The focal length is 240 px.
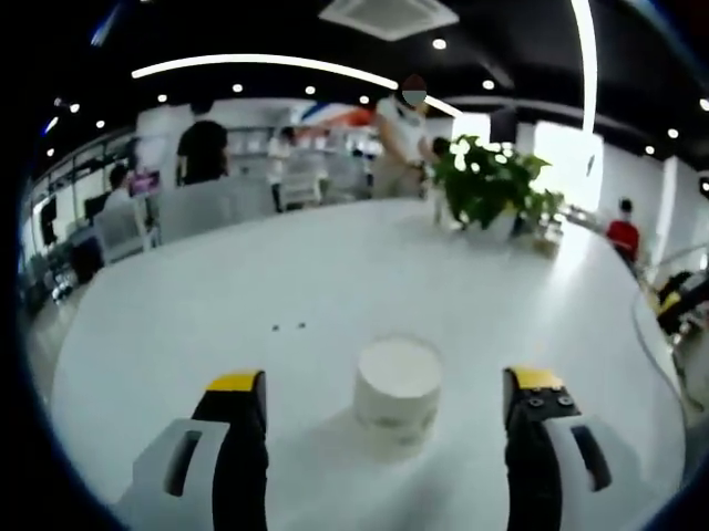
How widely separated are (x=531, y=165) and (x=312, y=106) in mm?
5207

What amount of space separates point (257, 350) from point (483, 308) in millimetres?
316

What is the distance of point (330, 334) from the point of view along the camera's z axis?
0.881 feet

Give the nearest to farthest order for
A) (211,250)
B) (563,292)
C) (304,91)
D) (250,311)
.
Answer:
(250,311) < (563,292) < (211,250) < (304,91)

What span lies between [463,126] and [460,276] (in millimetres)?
5899

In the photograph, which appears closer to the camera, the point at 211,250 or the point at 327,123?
the point at 211,250

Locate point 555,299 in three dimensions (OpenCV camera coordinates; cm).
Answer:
(34.5, 5.3, 35.8)

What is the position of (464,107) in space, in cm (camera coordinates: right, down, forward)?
(208.7, -392.6, 434.6)

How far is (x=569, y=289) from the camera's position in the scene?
1.294 ft

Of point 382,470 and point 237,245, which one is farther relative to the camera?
point 237,245

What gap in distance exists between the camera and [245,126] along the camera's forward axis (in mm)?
3391

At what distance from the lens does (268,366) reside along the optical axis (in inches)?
8.38

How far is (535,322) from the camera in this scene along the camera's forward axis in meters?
0.297

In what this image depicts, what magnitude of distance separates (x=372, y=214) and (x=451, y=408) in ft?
2.428

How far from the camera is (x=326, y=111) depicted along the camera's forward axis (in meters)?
4.305

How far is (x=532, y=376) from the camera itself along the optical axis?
0.081 m

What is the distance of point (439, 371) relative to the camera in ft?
0.413
